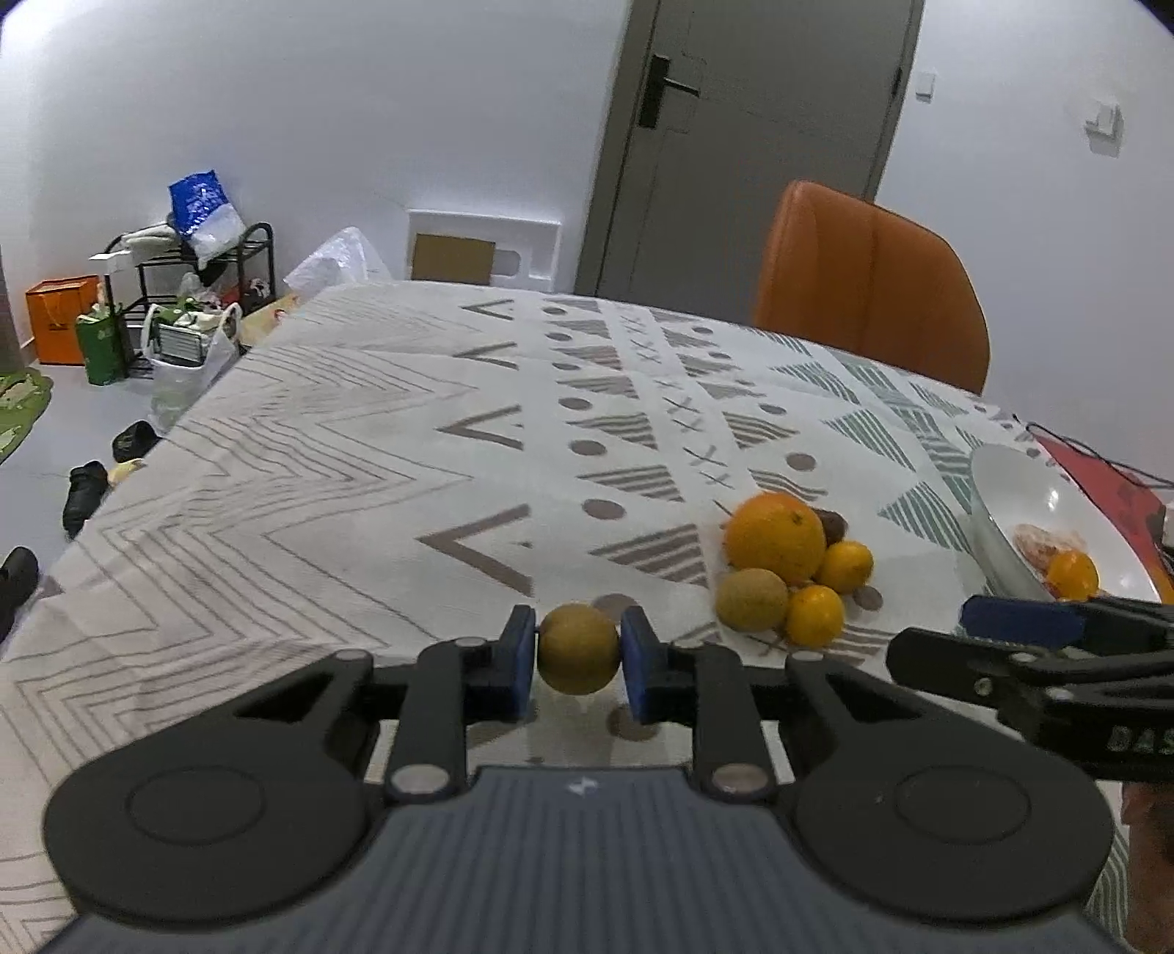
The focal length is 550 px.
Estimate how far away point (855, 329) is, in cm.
73.5
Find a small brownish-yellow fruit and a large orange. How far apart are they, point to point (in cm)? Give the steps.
Small brownish-yellow fruit: pixel (578, 659), depth ≈ 12.9 cm
Large orange: pixel (775, 534), depth ≈ 20.8 cm
Offset across the image ≈ 8.2 cm
Depth offset = 20.8 - 12.9 = 7.9 cm
Distance = sqrt(offset across the image^2 + depth offset^2) = sqrt(8.2^2 + 7.9^2) = 11.4 cm
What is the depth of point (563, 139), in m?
1.336
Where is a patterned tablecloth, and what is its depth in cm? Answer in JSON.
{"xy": [367, 470], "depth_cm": 23.2}
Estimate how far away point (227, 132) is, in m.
1.169
